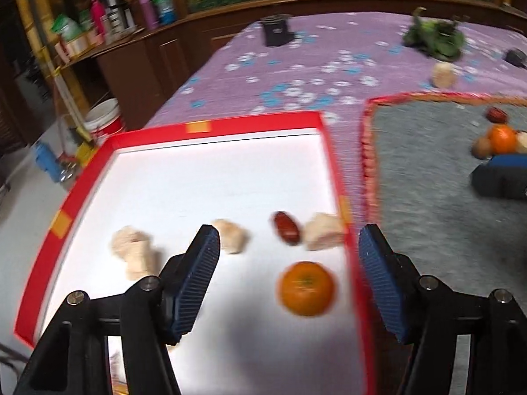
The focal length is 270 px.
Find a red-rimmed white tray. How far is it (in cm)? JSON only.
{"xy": [223, 125], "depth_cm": 28.7}
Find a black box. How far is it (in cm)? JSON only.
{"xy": [277, 31], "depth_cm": 52.4}
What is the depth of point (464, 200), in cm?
19.2
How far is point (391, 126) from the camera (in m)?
0.27
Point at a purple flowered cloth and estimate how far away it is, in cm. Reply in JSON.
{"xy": [302, 81], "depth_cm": 39.9}
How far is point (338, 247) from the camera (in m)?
0.18
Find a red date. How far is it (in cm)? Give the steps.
Pixel: (287, 228)
Endpoints: (273, 213), (299, 243)
Apparent span = √((299 − 273)² + (243 − 213)²) = 40 px
Real span ≈ 2.9 cm
Distance = focal length × real span / apparent span = 270 × 2.9 / 40 = 19.6 cm
